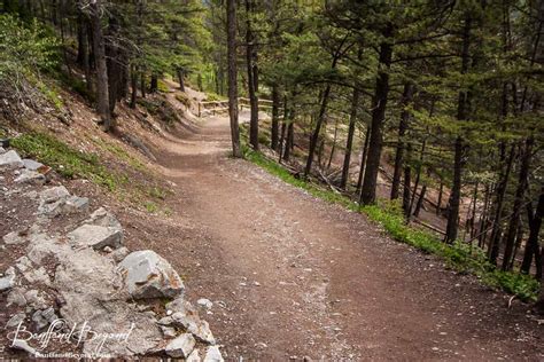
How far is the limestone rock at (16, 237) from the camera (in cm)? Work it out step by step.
Edge pixels: (2, 238), (26, 237)
Real span ~ 31.9 cm
Span in the image = sqrt((26 - 2)**2 + (238 - 237)**2) = 24 px
Focal length ~ 400 px
Depth = focal length * real span / span in the image = 400 * 31.9 / 24 = 531.7 cm
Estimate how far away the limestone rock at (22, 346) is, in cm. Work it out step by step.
Edge pixels: (12, 341), (36, 351)
Real span ~ 23.7 cm
Span in the image = sqrt((36 - 12)**2 + (351 - 341)**2) = 26 px
Depth = focal length * real span / span in the image = 400 * 23.7 / 26 = 364.6 cm
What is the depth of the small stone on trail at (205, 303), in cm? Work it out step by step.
Edge pixels: (196, 300), (212, 306)
Real span ~ 25.6 cm
Span in the image = sqrt((212 - 196)**2 + (306 - 300)**2) = 17 px
Depth = focal length * real span / span in the image = 400 * 25.6 / 17 = 602.4 cm
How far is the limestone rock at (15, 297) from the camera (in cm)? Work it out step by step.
Edge pixels: (6, 298), (26, 298)
Real span ~ 20.3 cm
Span in the image = 26 - 6 = 20 px
Depth = focal length * real span / span in the image = 400 * 20.3 / 20 = 406.0 cm
